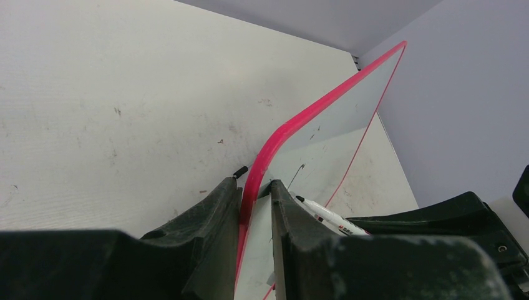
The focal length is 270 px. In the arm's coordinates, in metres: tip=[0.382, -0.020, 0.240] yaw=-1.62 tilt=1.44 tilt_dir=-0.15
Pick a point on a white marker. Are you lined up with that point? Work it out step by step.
White marker: at (347, 228)
Going straight down, the gripper lands at: (253, 184)
Offset right in the image: about 0.119 m
Offset up in the image: about 0.000 m
Image right, in the arm's axes = (cos(yaw), sin(yaw)) = (cos(-1.62), sin(-1.62)) = (-0.049, -0.999)
Image up, in the arm's axes = (-sin(yaw), cos(yaw)) = (0.999, -0.049)
Move = offset right * image right + offset up * image up = 0.119 * (-0.049, -0.999) + 0.000 * (0.999, -0.049) = (-0.006, -0.119) m
New position = tip + move = (0.382, -0.020) + (-0.006, -0.119) = (0.376, -0.139) m
Length of the move = sqrt((-0.006)^2 + (-0.119)^2) = 0.119 m
Lined up (within 0.02 m)? 0.119 >= 0.02, so no
